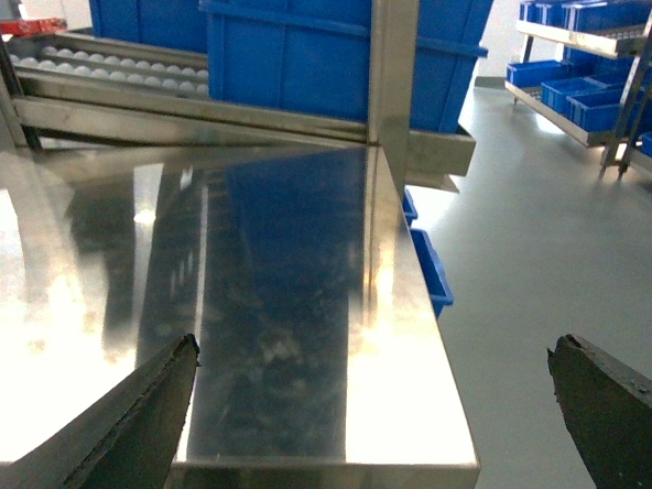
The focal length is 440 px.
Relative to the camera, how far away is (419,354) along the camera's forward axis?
1.031 feet

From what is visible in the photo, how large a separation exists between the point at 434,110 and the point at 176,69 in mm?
656

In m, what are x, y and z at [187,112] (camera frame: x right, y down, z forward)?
(-0.235, -0.225, 0.754)

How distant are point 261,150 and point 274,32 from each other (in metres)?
0.202

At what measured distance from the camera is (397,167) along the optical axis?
751 mm

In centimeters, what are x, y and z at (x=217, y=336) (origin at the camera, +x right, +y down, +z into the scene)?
(-8.2, 7.0, 33.3)

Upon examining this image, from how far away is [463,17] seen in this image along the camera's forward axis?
2.319 feet

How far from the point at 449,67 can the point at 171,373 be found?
776 millimetres

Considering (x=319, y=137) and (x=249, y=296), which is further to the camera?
(x=319, y=137)

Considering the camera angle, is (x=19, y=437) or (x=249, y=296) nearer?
(x=19, y=437)

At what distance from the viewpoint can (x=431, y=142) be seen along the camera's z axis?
0.782 meters

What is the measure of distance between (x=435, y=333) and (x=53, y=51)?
1161mm

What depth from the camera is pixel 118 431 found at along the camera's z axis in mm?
70

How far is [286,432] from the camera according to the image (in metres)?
0.260

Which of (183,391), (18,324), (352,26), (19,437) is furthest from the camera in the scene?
(352,26)

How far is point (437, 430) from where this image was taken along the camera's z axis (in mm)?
259

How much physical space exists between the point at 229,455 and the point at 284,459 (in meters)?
0.031

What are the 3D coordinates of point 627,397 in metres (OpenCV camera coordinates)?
(0.056, 0.028, 0.080)

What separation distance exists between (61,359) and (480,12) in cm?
74.2

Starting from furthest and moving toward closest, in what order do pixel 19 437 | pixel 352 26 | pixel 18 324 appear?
pixel 352 26 > pixel 18 324 > pixel 19 437

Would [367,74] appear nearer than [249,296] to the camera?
No

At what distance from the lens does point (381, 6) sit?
625mm

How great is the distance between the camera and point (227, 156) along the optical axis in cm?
69.5
